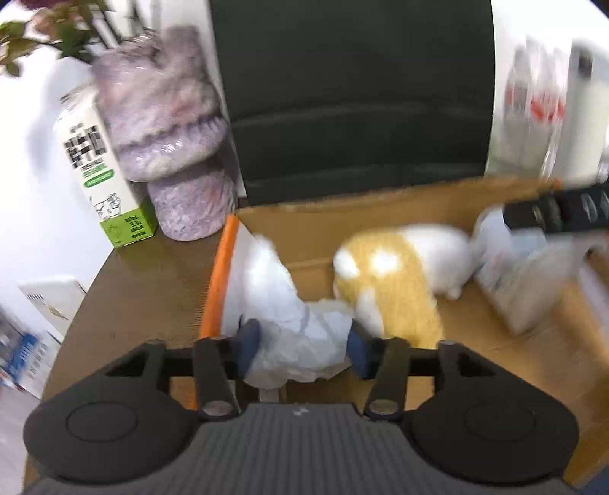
* **depth to the point at (188, 206) (centimetres):** 30.2
* **the point at (206, 90) depth from viewpoint (centimetres):** 22.9
* **foreground pick, the point at (85, 213) vs the point at (509, 327):** point at (509, 327)
* **depth reading for the point at (149, 147) (centimetres):** 23.9
* **3D dist the point at (85, 213) to the point at (509, 327) (centimetres):** 65.1
